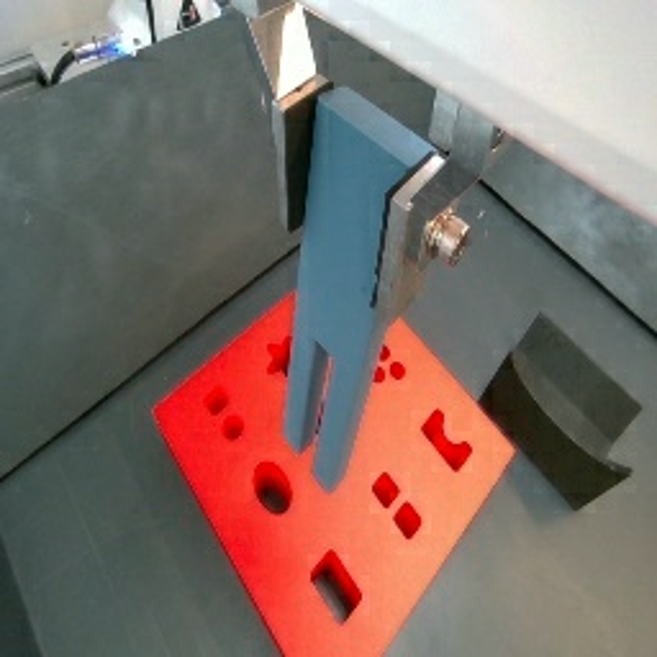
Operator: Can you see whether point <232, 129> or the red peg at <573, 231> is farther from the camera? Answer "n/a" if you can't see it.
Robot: n/a
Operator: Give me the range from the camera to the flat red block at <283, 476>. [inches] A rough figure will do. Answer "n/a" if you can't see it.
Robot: about 13 inches
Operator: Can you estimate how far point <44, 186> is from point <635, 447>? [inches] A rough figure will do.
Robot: about 24 inches
